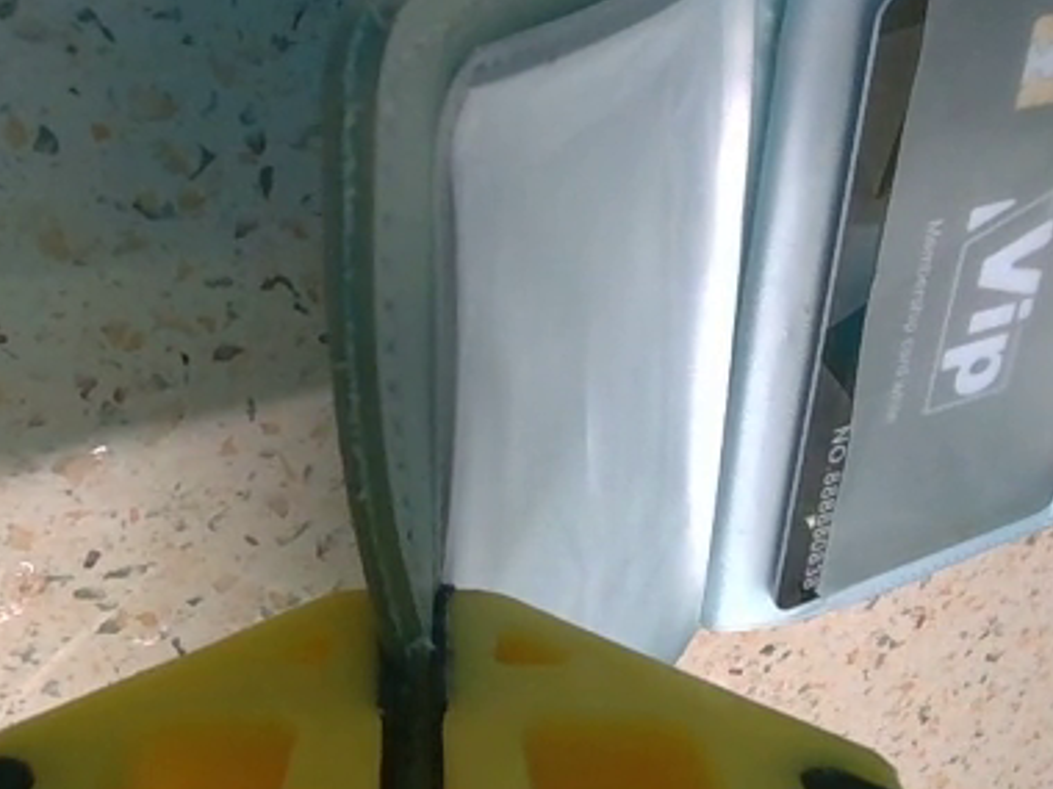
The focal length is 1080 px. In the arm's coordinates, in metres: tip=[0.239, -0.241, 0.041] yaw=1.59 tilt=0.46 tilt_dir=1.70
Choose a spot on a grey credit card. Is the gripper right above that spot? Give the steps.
Grey credit card: at (1023, 89)
Going straight down, the gripper lands at: (291, 461)
Gap right in the image ≈ 0.086 m
Gap up in the image ≈ 0.035 m
Image right, in the arm's axes = (cos(yaw), sin(yaw)) = (cos(1.59), sin(1.59)) = (-0.019, 1.000)
Image up, in the arm's axes = (-sin(yaw), cos(yaw)) = (-1.000, -0.019)
Move = gap right × image right + gap up × image up = 0.086 × (-0.019, 1.000) + 0.035 × (-1.000, -0.019) = (-0.037, 0.085) m
Goal = tip + move = (0.239, -0.241) + (-0.037, 0.085) = (0.202, -0.156) m
Distance to move = √((-0.037)² + 0.085²) = 0.093 m
Lined up (within 0.02 m)? 0.093 ≥ 0.02, so no
